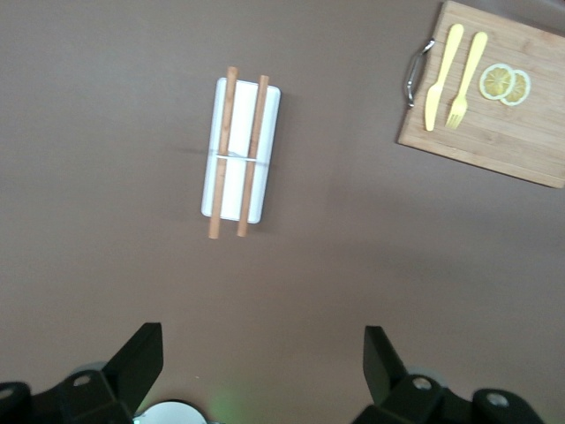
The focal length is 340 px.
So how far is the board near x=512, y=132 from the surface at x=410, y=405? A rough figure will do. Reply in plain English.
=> About 67 centimetres.
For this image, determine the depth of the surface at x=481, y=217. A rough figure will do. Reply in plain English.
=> That's 66 centimetres.
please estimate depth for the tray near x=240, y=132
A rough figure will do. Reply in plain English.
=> That's 52 centimetres.
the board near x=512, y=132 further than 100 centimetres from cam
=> no
